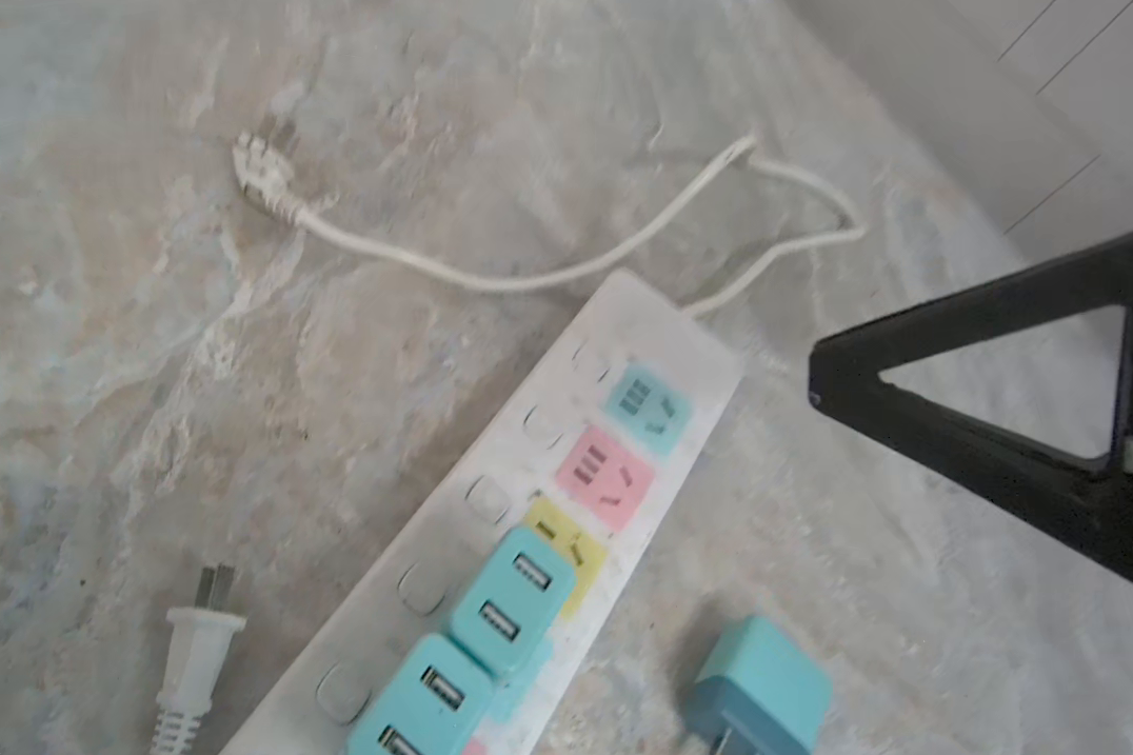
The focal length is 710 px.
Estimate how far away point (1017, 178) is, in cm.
53.9
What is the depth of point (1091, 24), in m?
0.48
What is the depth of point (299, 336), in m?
0.32
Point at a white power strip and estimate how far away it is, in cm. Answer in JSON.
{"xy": [633, 359], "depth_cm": 32.5}
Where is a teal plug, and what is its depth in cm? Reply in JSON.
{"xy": [759, 701], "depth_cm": 26.4}
